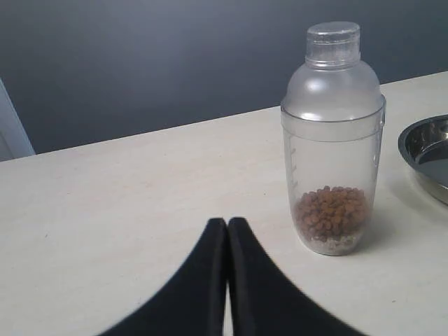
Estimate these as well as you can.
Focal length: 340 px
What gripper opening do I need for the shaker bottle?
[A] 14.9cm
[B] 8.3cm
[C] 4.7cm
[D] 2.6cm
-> B
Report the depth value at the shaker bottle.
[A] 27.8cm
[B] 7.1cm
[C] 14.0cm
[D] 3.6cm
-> A
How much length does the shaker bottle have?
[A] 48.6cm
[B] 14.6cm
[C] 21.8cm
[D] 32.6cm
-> C
